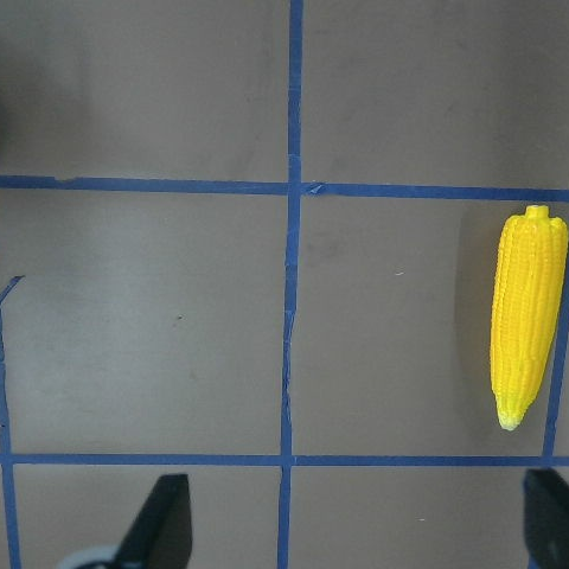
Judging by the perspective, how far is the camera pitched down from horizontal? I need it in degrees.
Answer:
79 deg
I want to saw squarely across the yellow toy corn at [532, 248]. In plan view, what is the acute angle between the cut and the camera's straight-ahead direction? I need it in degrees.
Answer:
88 deg
